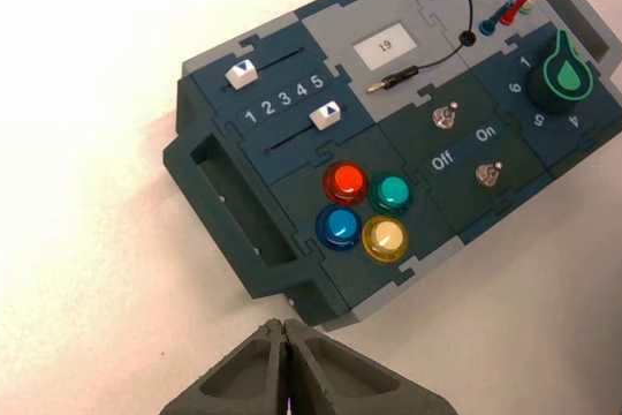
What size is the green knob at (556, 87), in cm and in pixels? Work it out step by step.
True span ≈ 5.0 cm
Opposite edges: (541, 110), (578, 56)
Span in the image = sqrt((578 - 541)^2 + (110 - 56)^2) = 65 px
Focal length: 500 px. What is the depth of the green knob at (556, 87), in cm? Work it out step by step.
Distance = focal length * true span / span in the image = 500 * 5.0 / 65 = 38.5 cm
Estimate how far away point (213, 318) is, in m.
0.403
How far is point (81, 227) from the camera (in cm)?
40.4
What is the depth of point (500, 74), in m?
0.397
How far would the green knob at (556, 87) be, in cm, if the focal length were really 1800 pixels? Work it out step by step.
Distance = focal length * true span / span in the image = 1800 * 5.0 / 65 = 138.5 cm
